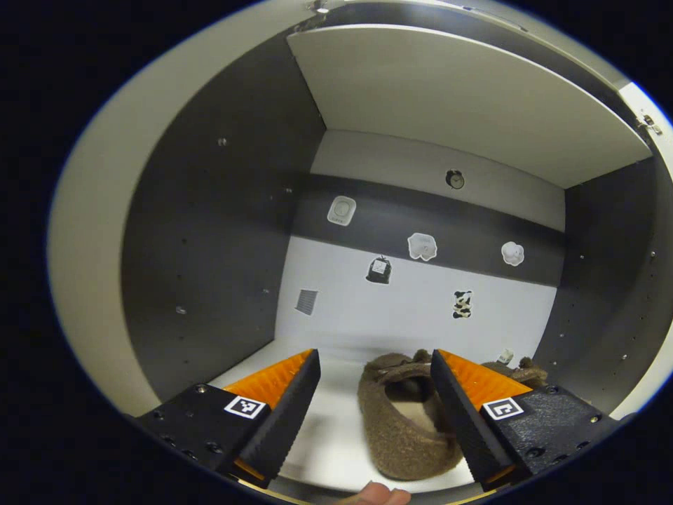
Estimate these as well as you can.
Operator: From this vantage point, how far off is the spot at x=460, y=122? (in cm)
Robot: Close to 22.9 cm.
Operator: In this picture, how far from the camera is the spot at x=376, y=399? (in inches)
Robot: 6.2 in from the camera.
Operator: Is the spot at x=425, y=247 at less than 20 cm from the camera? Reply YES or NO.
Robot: NO
